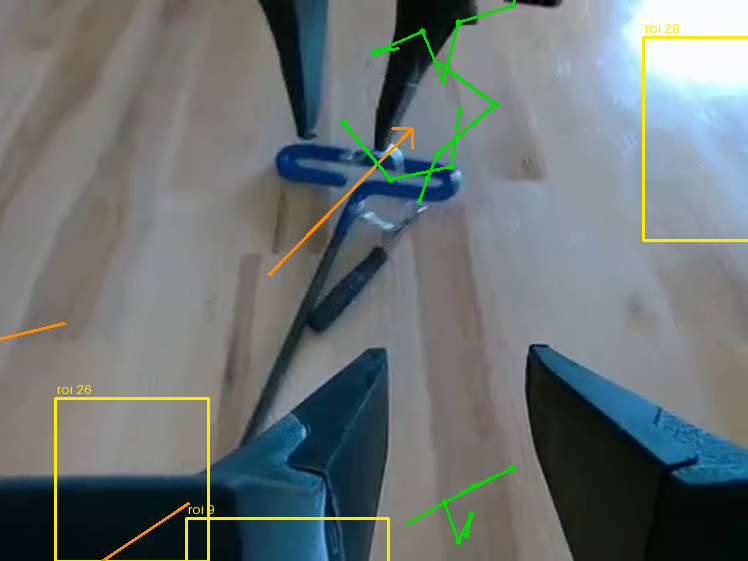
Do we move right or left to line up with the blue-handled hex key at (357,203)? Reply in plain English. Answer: Aligning the TCP with the blue-handled hex key at (357,203) requires a shift to the left.
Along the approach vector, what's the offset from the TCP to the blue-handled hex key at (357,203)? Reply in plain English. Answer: Moving straight along its axis, the tool tip reaches the level of the blue-handled hex key at (357,203) after 181 mm.
